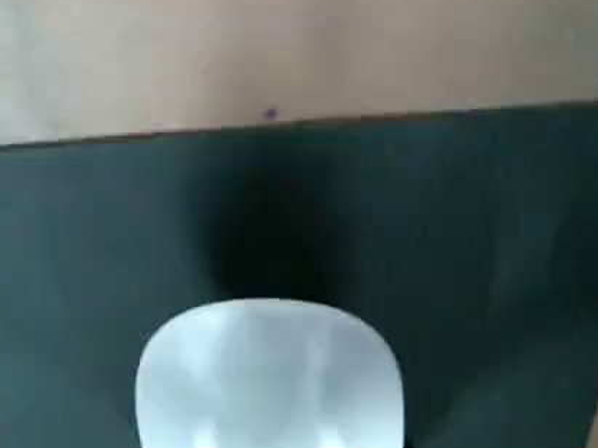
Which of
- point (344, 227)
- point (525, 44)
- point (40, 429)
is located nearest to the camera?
point (525, 44)

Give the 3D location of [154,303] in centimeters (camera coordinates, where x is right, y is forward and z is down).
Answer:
(-3.8, 15.0, 2.1)

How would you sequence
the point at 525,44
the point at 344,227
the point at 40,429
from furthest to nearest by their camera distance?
the point at 40,429 > the point at 344,227 > the point at 525,44

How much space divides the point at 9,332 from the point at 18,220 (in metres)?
0.04

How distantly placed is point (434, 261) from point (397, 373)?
0.03 meters

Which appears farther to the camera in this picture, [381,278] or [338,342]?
[381,278]

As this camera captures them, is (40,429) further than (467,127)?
Yes

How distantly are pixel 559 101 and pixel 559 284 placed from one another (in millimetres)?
51

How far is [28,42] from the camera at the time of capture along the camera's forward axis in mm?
113

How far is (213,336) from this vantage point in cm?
11.2

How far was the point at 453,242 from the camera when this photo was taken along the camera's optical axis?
0.447 ft

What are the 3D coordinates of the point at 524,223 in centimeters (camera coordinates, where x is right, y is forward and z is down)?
(5.4, 13.3, 0.0)

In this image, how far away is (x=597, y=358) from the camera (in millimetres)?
159

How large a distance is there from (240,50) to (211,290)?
0.205 feet

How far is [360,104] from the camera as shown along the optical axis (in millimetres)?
118

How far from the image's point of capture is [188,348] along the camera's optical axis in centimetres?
11.3

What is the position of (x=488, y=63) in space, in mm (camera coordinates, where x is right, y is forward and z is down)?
(37, 112, -32)

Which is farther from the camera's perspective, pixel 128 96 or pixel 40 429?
pixel 40 429

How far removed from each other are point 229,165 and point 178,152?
0.037 ft

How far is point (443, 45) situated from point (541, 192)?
4.3cm

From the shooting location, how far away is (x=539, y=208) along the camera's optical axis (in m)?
0.13

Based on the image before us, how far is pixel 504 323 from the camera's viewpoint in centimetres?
15.2

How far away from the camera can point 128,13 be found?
0.358 feet
